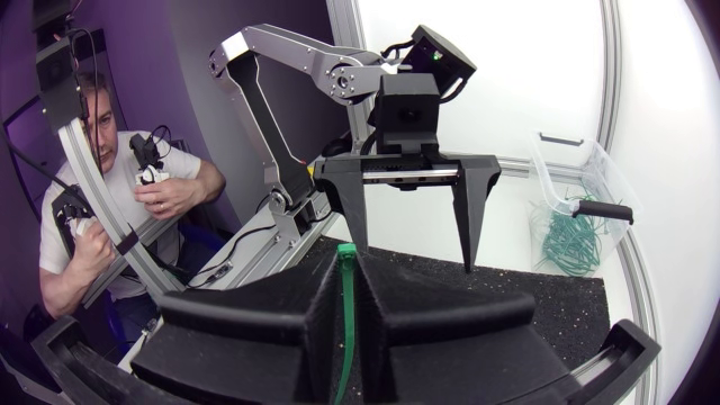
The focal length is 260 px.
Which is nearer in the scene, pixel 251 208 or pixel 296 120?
pixel 251 208

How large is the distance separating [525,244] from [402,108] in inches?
16.53

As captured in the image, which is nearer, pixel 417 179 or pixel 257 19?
pixel 417 179

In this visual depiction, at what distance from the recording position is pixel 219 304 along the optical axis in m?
0.039

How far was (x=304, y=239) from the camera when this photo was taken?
49.4 centimetres

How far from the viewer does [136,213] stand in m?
0.541

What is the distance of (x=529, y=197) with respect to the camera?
0.519 m

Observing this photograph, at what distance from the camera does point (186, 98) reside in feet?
3.828

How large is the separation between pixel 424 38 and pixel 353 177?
0.476ft

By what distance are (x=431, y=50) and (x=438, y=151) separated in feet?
0.313

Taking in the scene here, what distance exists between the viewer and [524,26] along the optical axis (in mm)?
413

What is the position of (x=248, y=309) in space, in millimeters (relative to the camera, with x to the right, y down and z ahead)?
(-17, 21, 38)

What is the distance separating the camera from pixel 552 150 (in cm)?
53.9

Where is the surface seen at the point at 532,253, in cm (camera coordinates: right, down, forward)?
(34.2, 11.9, 37.7)

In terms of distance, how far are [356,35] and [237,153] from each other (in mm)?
1225

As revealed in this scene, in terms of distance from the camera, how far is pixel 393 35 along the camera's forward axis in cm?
58.9

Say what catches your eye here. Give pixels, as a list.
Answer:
- transparent bin [574,208]
- tie [345,309]

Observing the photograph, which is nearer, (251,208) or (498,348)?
(498,348)
